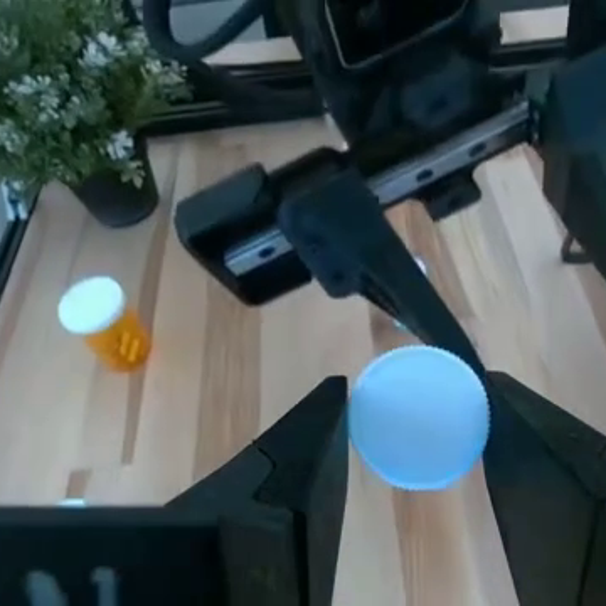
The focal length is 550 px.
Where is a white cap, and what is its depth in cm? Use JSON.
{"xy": [416, 403], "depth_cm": 9.5}
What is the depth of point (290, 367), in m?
0.41
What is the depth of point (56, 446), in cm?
38.7
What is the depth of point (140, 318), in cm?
45.1
